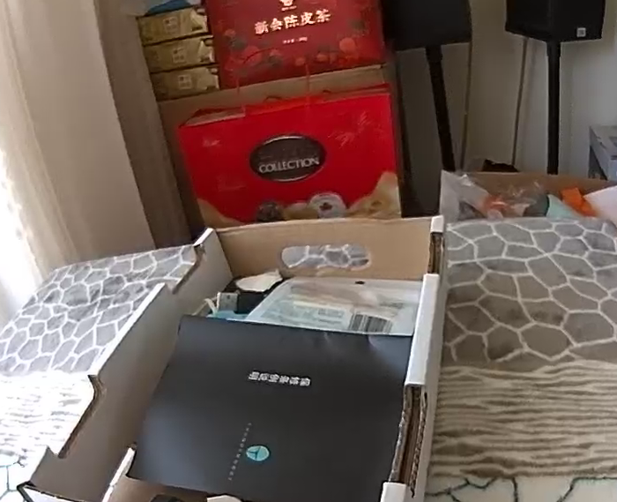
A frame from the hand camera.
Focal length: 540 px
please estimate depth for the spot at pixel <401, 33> Approximately 86.8 cm.
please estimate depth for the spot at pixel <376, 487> Approximately 22.9 cm.
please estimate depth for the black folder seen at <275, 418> Approximately 26.3 cm.
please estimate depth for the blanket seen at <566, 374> Approximately 29.5 cm.
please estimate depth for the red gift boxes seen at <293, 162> Approximately 82.4 cm.
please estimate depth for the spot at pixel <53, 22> Approximately 61.4 cm.
